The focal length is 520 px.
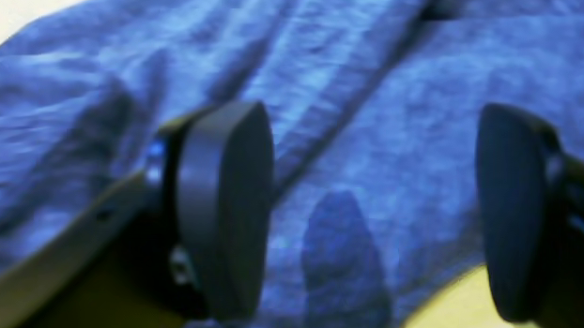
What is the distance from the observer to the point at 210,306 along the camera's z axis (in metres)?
0.093

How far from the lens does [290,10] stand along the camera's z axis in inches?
6.62

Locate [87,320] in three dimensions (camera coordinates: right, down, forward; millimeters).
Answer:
(-26, 20, 73)

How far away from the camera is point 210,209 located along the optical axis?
3.28 inches

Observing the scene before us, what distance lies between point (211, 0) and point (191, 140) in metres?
0.120

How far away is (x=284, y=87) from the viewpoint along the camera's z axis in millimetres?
161

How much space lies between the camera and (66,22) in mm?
208

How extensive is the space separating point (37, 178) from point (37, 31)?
6.0 cm

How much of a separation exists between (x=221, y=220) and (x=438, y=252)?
0.292 ft

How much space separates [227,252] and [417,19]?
0.106m

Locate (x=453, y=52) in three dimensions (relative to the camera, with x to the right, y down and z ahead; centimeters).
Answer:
(5.2, -3.6, 16.0)

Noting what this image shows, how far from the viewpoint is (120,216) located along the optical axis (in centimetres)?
8.4

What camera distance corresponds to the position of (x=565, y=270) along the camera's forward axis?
2.95 inches

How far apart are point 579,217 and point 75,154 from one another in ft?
0.522

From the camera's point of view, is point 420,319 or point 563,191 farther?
point 420,319

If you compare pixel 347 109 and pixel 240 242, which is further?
pixel 347 109

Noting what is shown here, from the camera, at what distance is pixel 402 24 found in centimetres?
15.8

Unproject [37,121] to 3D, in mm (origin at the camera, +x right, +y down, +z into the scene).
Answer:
(-82, -14, 191)

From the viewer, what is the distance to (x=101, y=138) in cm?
18.4

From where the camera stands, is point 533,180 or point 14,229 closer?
point 533,180
